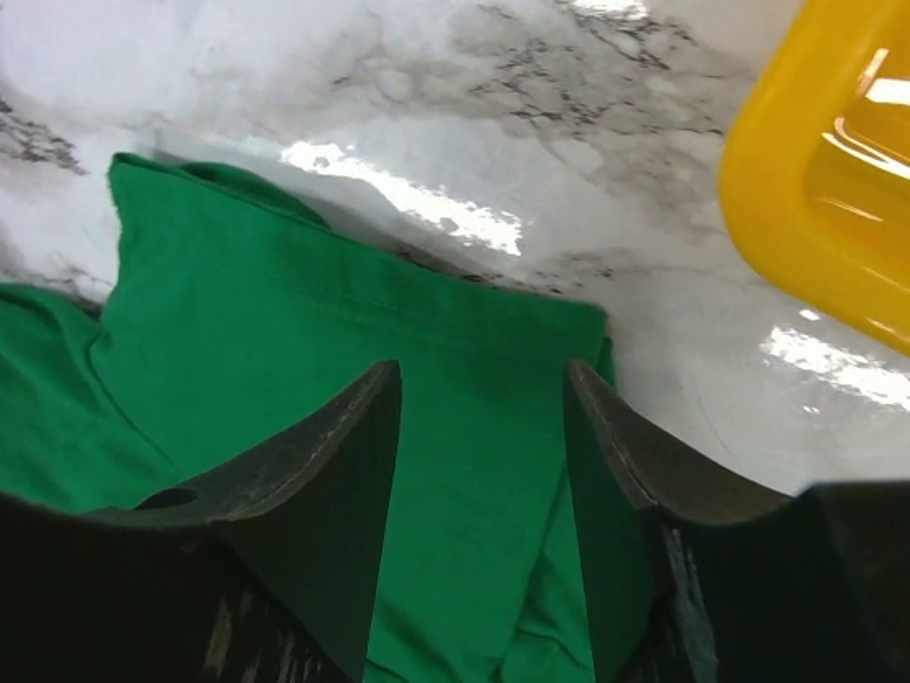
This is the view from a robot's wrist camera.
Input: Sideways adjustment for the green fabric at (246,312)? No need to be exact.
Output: left by 7cm
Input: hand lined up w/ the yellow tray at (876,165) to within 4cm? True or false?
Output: false
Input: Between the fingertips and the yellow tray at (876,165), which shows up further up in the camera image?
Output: the yellow tray at (876,165)
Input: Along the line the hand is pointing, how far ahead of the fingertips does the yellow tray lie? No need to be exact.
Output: 3cm
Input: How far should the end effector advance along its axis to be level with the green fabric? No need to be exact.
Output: 4cm
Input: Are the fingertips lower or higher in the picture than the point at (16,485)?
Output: higher
